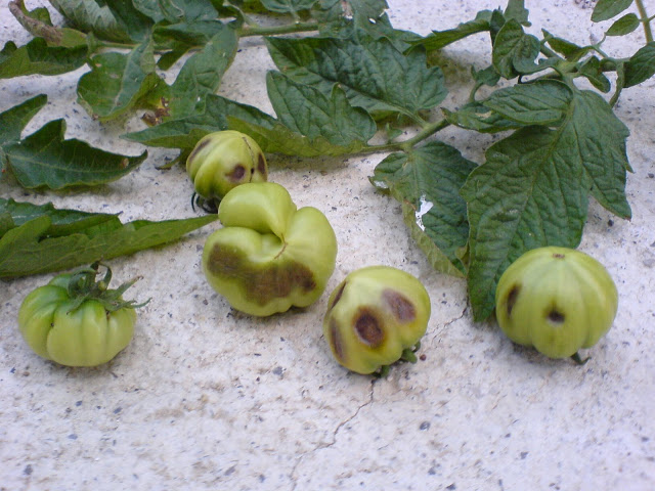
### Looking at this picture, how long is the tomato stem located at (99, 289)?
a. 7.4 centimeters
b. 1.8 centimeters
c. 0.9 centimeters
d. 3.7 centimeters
d

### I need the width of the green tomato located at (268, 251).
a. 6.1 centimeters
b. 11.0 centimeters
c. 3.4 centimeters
a

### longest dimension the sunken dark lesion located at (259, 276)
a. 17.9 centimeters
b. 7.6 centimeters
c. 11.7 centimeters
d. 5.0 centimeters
d

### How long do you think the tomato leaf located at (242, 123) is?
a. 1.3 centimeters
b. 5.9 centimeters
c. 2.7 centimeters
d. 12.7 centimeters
d

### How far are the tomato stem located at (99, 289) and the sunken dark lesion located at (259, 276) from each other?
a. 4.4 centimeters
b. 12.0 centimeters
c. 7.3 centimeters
c

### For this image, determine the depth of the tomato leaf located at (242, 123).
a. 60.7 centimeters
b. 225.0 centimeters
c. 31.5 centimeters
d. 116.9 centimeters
a

